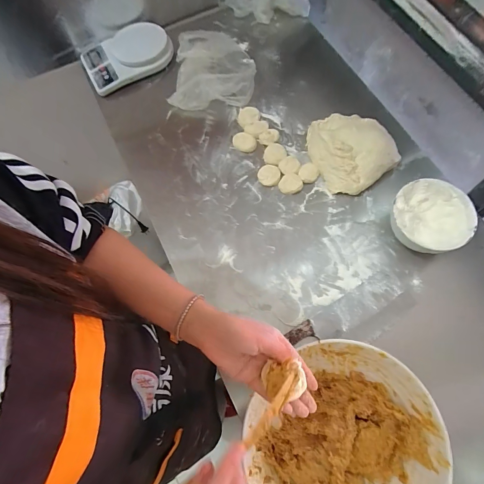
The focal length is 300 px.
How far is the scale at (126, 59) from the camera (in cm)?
75.0
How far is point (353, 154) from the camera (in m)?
0.597
